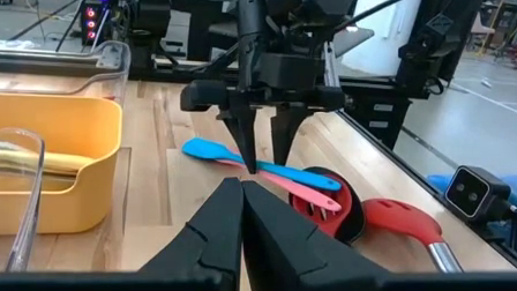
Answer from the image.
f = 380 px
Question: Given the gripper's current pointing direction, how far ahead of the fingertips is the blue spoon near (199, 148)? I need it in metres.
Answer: Approximately 0.359 m.

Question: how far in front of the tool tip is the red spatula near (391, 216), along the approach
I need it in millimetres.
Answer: That'd be 220 mm.

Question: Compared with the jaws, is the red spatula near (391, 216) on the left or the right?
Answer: I'm going with right.

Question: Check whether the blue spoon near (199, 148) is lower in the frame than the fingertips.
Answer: No.

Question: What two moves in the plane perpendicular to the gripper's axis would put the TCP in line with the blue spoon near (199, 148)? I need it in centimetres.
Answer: Aligning the claw with the blue spoon near (199, 148) in the gripper frame takes 2.1 cm to the left and 13.6 cm down.

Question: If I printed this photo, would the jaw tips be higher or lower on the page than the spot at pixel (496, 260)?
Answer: In the photo, the jaw tips appear higher than the spot at pixel (496, 260).

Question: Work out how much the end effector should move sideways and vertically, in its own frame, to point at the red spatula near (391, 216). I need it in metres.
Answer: Go 0.172 m to the right and 0.151 m down.

